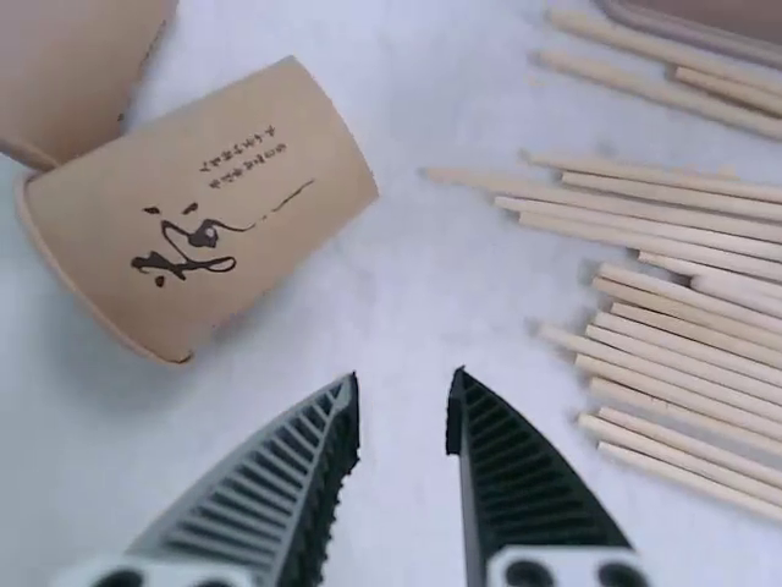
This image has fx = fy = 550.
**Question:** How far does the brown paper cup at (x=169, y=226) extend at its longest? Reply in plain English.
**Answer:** Probably 3.3 in.

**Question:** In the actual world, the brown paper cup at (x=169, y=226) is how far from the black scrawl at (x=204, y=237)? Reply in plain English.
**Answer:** It's about 0.4 in.

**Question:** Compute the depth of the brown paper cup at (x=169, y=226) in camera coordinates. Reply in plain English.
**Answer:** It's roughly 5.7 in from the lens.

